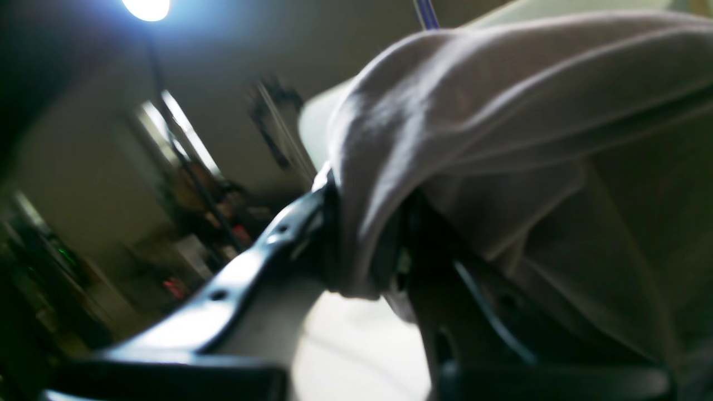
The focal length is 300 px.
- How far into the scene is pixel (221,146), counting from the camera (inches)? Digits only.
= 106.3
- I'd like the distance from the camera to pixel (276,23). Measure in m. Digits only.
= 2.451
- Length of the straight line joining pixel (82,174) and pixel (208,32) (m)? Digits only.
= 1.880
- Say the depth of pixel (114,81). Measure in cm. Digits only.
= 270.9
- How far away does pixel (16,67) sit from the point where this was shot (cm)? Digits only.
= 265.3
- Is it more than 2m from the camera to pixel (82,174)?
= yes
